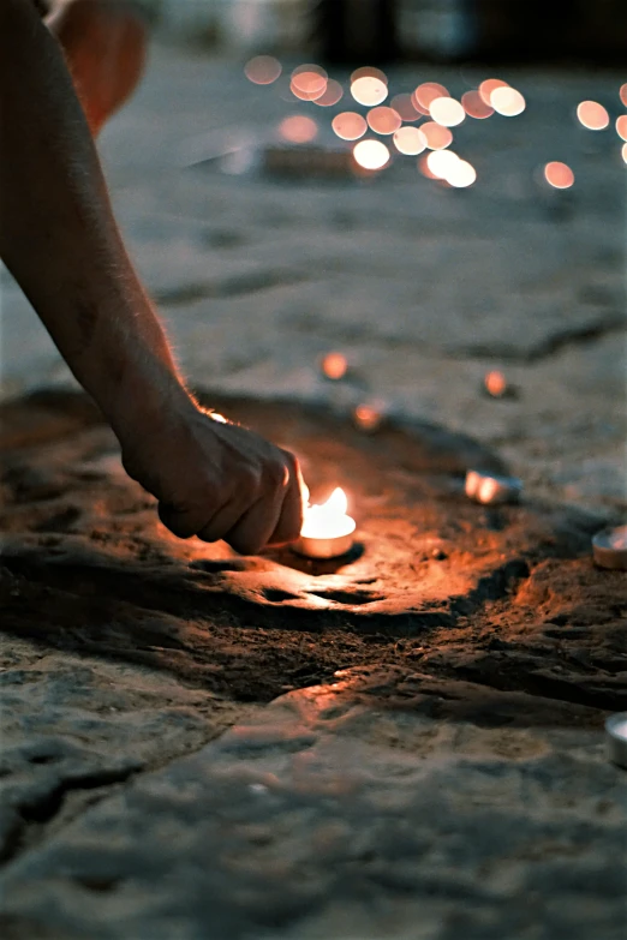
Which has the lower depth value, the spot at (x=107, y=743) or the lit candle at (x=327, y=528)? Tell me briefly.
Answer:
The spot at (x=107, y=743).
Could you estimate how far the spot at (x=463, y=614) is from the camera? Round it. Tell me briefly.
Answer:
Its depth is about 1.03 m.
Could you tell me how far apart the spot at (x=107, y=743) and the lit candle at (x=327, y=528) really are? Round it. Tell me briefly.
Answer:
It's about 0.27 m.
For this image, determine the depth of the spot at (x=452, y=429). Round it. Tell me briefly.
Answer:
It's about 1.34 m away.
